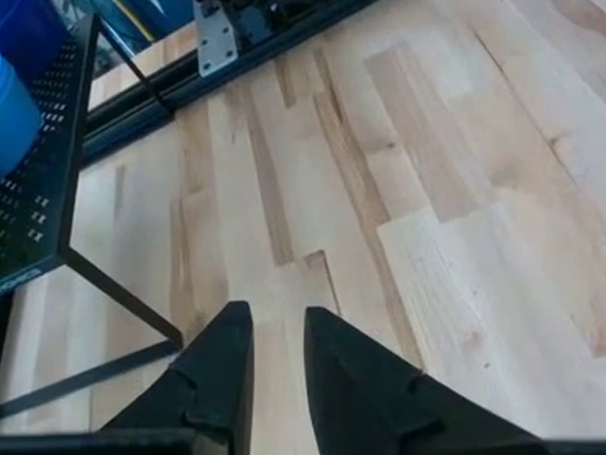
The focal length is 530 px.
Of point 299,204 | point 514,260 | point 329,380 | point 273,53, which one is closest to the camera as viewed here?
point 329,380

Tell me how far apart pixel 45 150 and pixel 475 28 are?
1.264 ft

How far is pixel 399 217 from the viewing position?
1.365 ft

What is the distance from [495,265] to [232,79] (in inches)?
14.81

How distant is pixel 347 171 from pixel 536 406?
231 millimetres

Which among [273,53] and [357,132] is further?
[273,53]

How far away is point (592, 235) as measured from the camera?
352 mm

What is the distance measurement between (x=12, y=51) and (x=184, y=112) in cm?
20.7

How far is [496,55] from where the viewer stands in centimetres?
46.8

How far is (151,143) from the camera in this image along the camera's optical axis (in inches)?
24.00

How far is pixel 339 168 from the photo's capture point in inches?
18.49

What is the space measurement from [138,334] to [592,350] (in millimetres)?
337

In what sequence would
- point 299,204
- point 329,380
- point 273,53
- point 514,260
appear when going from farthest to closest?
point 273,53 → point 299,204 → point 514,260 → point 329,380

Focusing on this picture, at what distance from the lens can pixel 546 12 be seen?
47.3cm

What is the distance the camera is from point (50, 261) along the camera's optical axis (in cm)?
31.8

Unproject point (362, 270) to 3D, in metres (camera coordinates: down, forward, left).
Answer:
(0.032, 0.403, -0.042)

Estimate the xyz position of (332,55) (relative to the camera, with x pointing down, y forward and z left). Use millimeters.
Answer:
(-178, 559, -29)

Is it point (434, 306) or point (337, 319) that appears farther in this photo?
point (434, 306)

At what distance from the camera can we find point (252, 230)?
1.544ft

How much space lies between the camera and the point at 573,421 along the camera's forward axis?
299 mm

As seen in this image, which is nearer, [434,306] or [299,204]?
[434,306]

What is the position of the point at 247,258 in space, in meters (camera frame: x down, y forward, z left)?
(0.027, 0.454, 0.049)

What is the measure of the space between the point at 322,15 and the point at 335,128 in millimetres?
161
